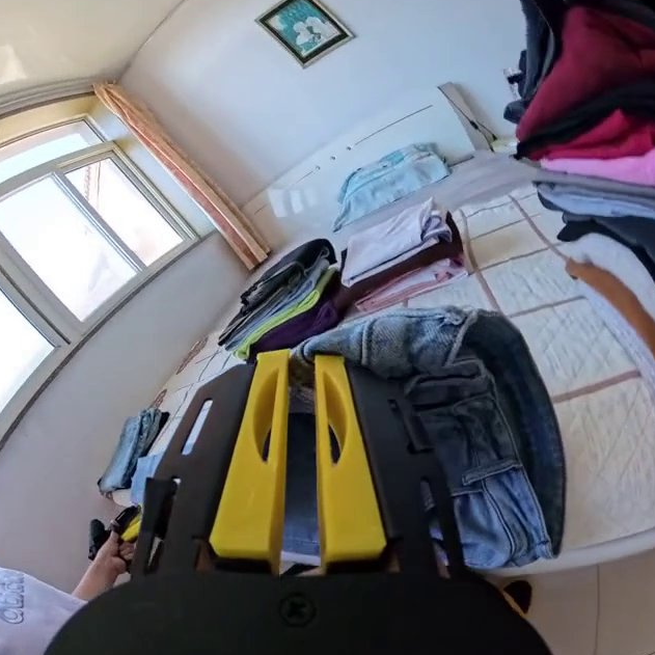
[request] Is pixel (79,288) less than 3 m from the camera? (yes/no)
[reply] yes
[request] What's the distance to pixel (448,295) from the camera position? I need it in metres. Number only.
[reply] 0.71
[request] How much distance separates the camera from pixel (118,293)? I need it in metres. Number only.
[reply] 1.80
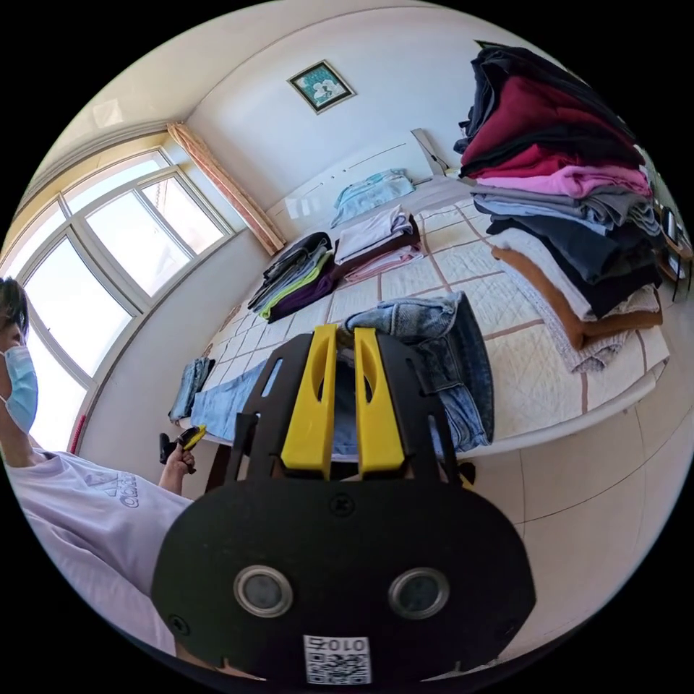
[request] Is pixel (312,176) less than 3 m from the camera? (yes/no)
[reply] yes
[request] What's the distance to pixel (189,390) from the camera position? I need it in metres. Number only.
[reply] 0.98
[request] How much distance separates the camera from pixel (494,358)? I need it in metres. Number only.
[reply] 0.34
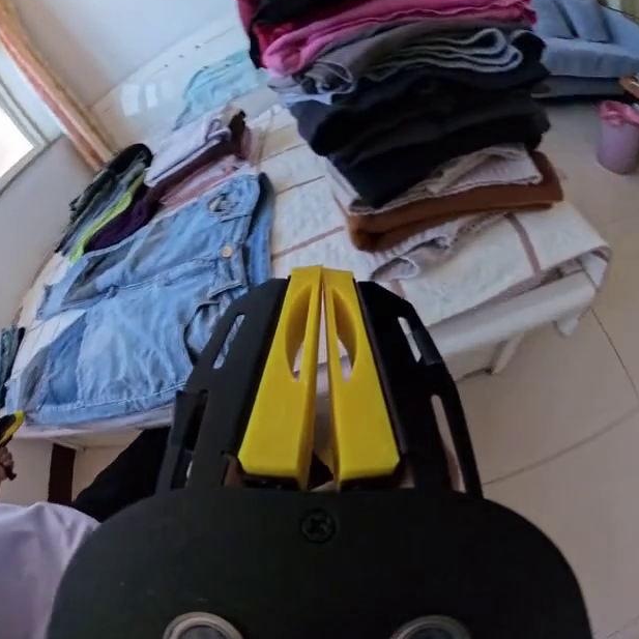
[request] Is pixel (531,359) less than 1.3 m from the camera? (yes/no)
[reply] yes
[request] What's the distance to pixel (505,496) from the camera position? I need it in metres. Number only.
[reply] 0.73
[request] How much distance separates the camera from pixel (175,105)? I need it in metres. Number only.
[reply] 1.94
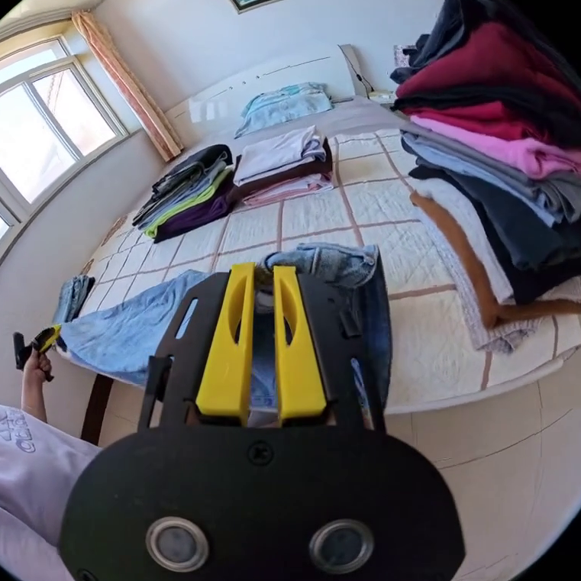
[request] Is pixel (306,421) less than 0.03 m from the camera? (yes/no)
[reply] no
[request] What's the distance to pixel (145,237) from the camera position? I need it in metres. Number only.
[reply] 0.94
[request] How much distance separates the camera from pixel (109,190)? I need it in metres. Number only.
[reply] 1.32
